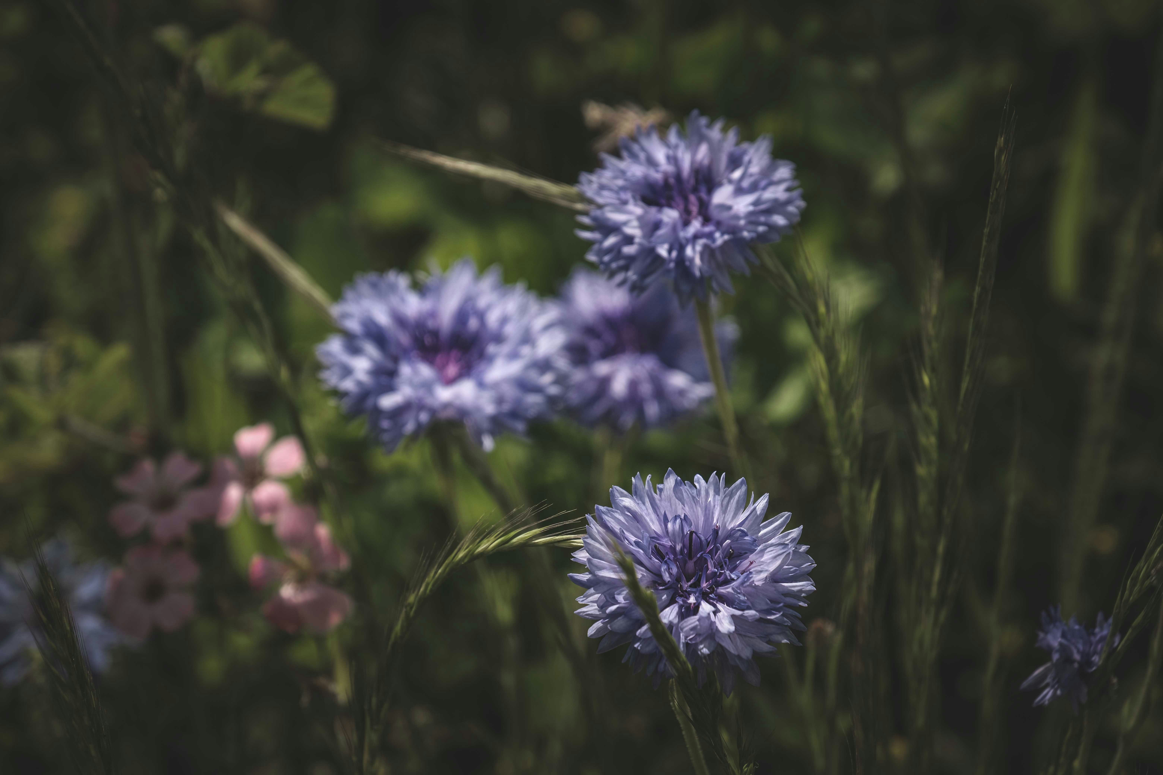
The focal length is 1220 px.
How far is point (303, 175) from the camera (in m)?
0.376
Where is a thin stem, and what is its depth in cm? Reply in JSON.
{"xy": [720, 387], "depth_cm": 20.7}
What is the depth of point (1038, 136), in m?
0.338
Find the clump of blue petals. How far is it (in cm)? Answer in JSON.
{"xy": [444, 354], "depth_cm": 22.5}
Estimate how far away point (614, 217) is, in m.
0.189
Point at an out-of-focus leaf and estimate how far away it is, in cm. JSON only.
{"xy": [1072, 197], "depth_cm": 30.8}
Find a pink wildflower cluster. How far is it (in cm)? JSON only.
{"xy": [222, 500], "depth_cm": 24.6}
